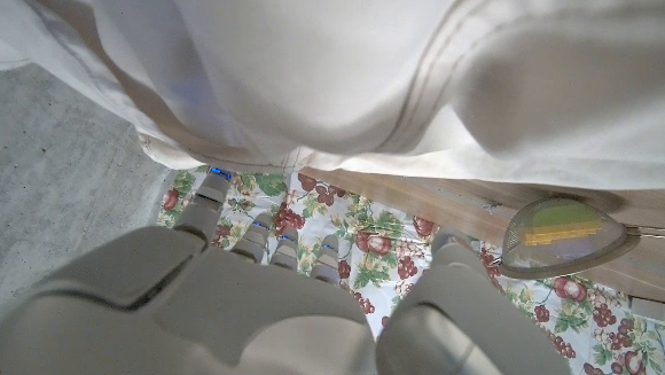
depth to point (51, 242) ... 37.1 centimetres.
nearest to cam (point (610, 236)|point (498, 200)) ... Point (610, 236).
farther from viewpoint point (110, 218) vs point (558, 327) ... Point (558, 327).
camera depth of point (42, 252) ... 36.3 centimetres.
